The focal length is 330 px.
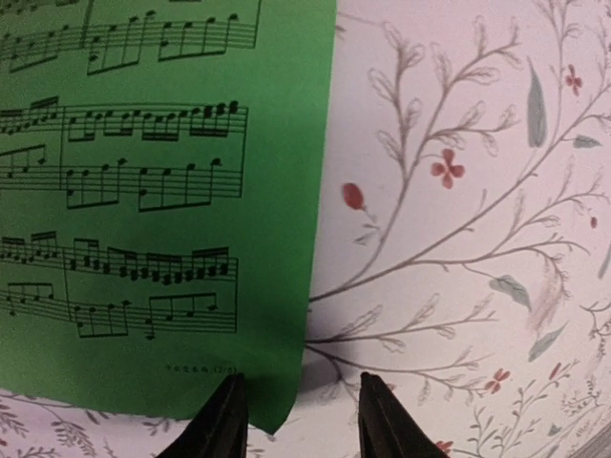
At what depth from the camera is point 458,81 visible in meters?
0.09

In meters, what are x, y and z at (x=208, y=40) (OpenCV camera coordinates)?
(-0.025, -0.048, 0.074)

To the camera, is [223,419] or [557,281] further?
[557,281]

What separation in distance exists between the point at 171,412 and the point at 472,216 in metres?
0.12

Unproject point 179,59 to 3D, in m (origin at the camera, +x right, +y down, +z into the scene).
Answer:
(-0.032, -0.043, 0.073)

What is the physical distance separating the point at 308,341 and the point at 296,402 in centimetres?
2.5

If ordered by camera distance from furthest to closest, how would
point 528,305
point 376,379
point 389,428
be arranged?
point 528,305 → point 376,379 → point 389,428

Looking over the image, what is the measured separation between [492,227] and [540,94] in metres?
0.06

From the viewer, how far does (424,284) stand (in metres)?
0.10

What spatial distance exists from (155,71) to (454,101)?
0.09 metres

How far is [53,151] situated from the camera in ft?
0.23

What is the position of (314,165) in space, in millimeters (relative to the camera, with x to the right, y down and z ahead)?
(3, -16, 85)

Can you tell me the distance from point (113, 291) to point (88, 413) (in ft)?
0.18

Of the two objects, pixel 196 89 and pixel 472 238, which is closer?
pixel 196 89

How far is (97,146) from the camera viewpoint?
74 mm

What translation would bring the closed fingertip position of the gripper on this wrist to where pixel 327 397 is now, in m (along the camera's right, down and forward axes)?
(0.008, 0.008, 0.008)

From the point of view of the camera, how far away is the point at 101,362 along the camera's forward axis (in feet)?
0.28

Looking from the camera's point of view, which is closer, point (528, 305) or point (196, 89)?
point (196, 89)

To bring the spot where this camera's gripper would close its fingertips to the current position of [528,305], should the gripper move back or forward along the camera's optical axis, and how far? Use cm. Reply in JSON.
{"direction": "forward", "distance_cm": 2.0}

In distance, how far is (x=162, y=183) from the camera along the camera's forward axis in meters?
0.08

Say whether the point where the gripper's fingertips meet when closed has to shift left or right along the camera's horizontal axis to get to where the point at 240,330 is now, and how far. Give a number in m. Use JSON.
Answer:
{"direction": "left", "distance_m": 0.019}

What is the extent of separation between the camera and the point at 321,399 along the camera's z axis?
0.10 m

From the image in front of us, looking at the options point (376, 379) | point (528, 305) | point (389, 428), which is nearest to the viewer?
point (389, 428)

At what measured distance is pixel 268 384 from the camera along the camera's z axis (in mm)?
97

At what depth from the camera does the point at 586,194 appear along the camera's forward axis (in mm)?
111

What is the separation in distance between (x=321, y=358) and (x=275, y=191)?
5.5 cm

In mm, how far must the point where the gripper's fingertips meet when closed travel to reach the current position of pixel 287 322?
23
